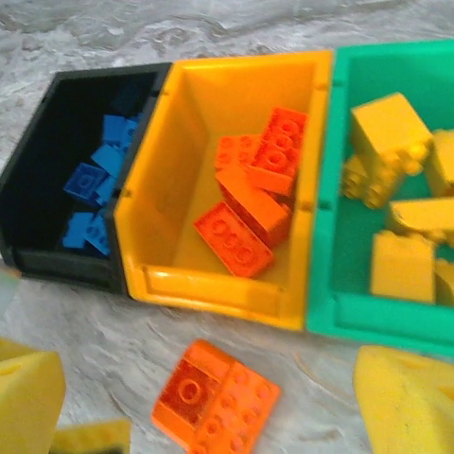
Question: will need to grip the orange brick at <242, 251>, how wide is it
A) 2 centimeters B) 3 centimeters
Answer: B) 3 centimeters

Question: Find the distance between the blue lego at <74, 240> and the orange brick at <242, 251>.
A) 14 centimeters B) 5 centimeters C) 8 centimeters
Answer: A) 14 centimeters

